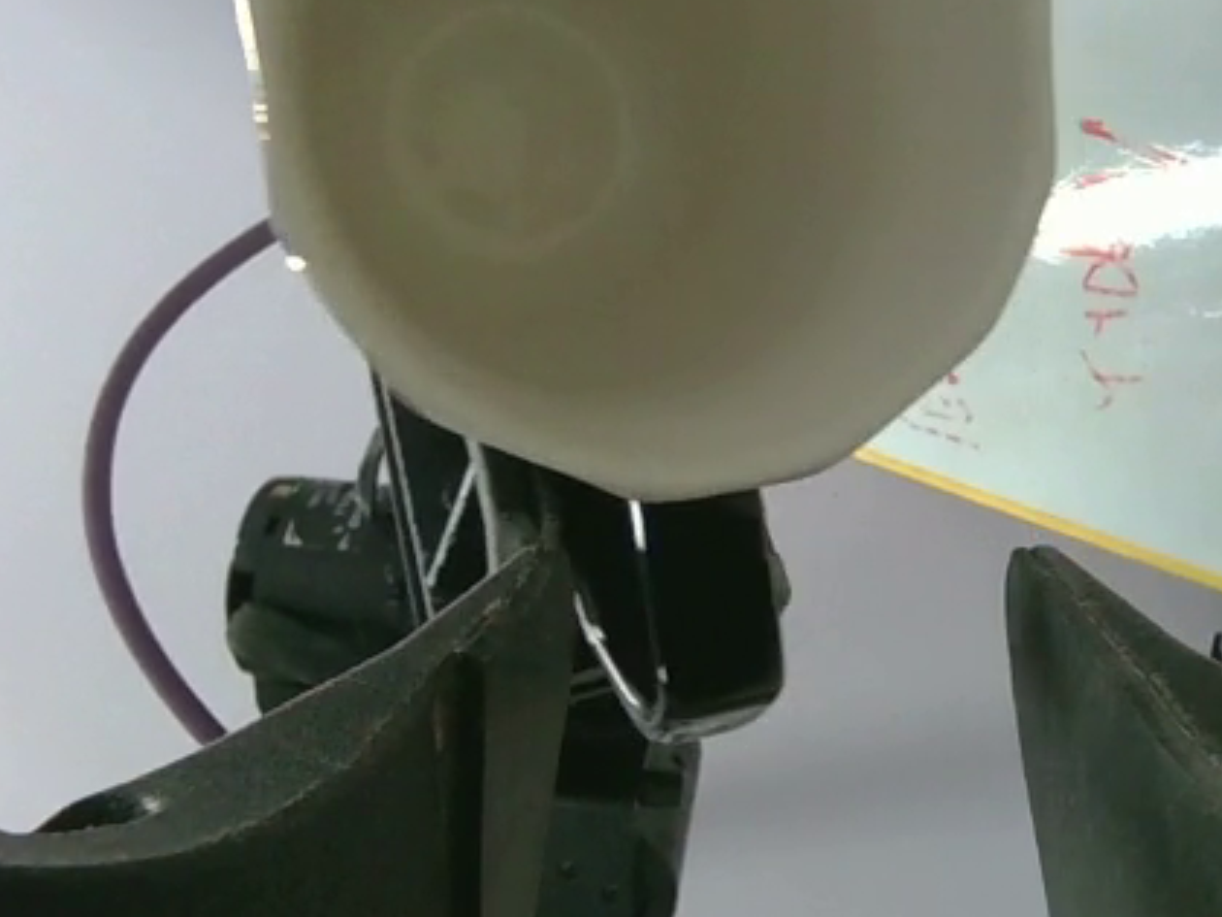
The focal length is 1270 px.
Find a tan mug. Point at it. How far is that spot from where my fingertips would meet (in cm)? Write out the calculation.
Where the fingertips would meet: pixel (789, 569), depth ≈ 15.0 cm
Tan mug: pixel (766, 164), depth ≈ 14.9 cm
Forward = object depth − fingertip depth = 14.9 − 15.0 = -0.1 cm
Right of the fingertips ≈ -0.3 cm
Down from the fingertips ≈ -4.8 cm
Straight-line distance = √(forward² + right² + down²) = √((-0.1)² + (-0.3)² + (-4.8)²) = 4.8 cm
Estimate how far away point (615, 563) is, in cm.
16.2
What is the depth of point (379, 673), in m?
0.10
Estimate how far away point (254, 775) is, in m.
0.08
